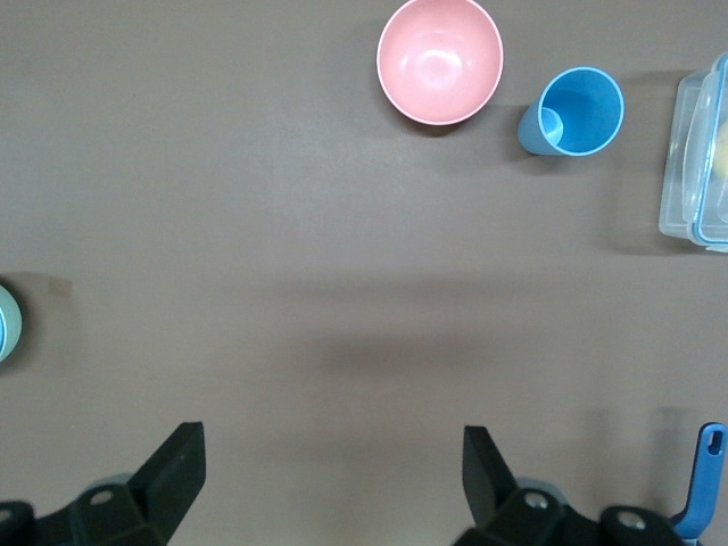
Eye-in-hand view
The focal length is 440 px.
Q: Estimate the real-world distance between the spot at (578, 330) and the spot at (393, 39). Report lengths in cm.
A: approx 41.8 cm
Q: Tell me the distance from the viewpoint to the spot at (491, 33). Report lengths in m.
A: It's about 0.464 m away.
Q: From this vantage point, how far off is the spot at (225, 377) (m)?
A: About 0.577 m.
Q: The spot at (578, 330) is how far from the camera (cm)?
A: I'd say 56.3 cm.
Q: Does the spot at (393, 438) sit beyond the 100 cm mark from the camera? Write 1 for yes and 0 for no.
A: 0
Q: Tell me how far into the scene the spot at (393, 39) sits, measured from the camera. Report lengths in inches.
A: Close to 18.9 in.
